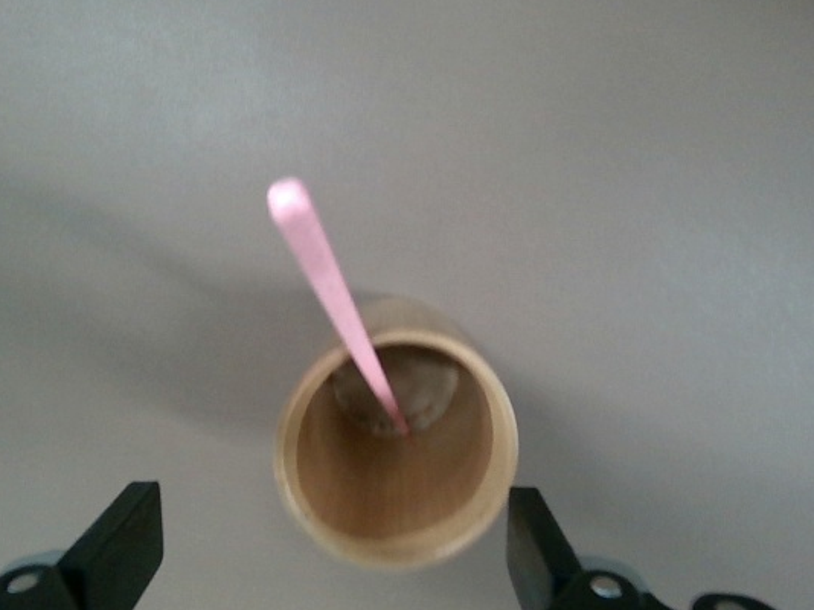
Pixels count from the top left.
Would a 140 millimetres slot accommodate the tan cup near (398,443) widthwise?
yes
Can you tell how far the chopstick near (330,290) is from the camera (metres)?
It's roughly 0.136 metres from the lens.
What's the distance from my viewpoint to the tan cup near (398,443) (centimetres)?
Maybe 30.2 centimetres.
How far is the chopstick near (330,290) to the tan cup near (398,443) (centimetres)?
Just about 18.6 centimetres.
